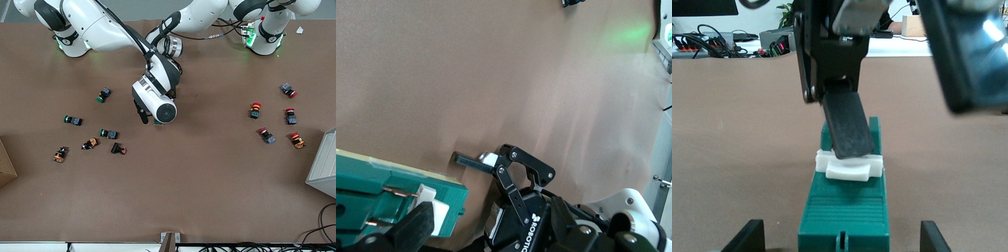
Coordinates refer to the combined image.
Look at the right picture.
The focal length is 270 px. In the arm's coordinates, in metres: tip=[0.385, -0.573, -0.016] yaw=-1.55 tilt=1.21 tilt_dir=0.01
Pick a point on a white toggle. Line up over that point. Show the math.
White toggle: at (848, 166)
Where the gripper would land: (842, 236)
Error right in the picture: about 0.004 m
Error up in the picture: about 0.013 m
Picture right, in the arm's axes = (cos(yaw), sin(yaw)) = (cos(-1.55), sin(-1.55)) = (0.021, -1.000)
Picture up, in the arm's axes = (-sin(yaw), cos(yaw)) = (1.000, 0.021)
Move = error right * picture right + error up * picture up = 0.004 * (0.021, -1.000) + 0.013 * (1.000, 0.021) = (0.013, -0.004) m
Target = tip + move = (0.385, -0.573) + (0.013, -0.004) = (0.398, -0.577) m
Distance to move = sqrt(0.013^2 + (-0.004)^2) = 0.014 m
Lined up already (within 0.02 m)? 0.014 < 0.02, so yes
